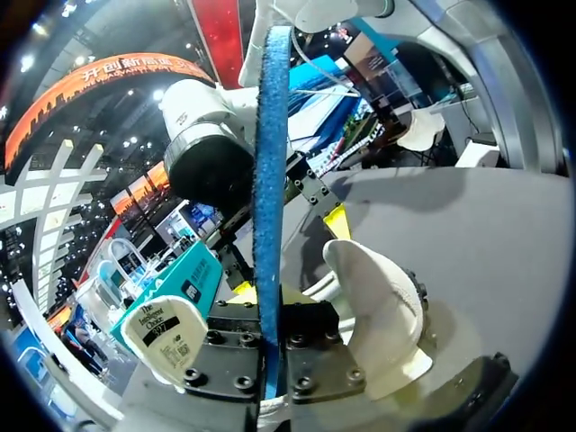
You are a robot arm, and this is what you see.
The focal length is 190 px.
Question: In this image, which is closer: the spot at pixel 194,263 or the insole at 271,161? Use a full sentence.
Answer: Between the spot at pixel 194,263 and the insole at 271,161, the one that comes first in depth is the insole at 271,161.

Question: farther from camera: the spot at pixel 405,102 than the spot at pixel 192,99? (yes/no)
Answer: yes

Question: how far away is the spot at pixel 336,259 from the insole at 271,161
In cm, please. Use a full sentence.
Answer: Between the insole at 271,161 and the spot at pixel 336,259, the distance is 7.5 centimeters.

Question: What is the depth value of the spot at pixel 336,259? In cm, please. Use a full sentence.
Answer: Seen from the camera, the spot at pixel 336,259 lies at a depth of 10.8 centimeters.

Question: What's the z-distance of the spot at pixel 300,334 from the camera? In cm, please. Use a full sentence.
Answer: The distance between the lens and the spot at pixel 300,334 is 6.7 centimeters.

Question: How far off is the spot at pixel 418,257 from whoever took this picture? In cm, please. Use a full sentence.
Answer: The distance from the camera to the spot at pixel 418,257 is 18.1 centimeters.

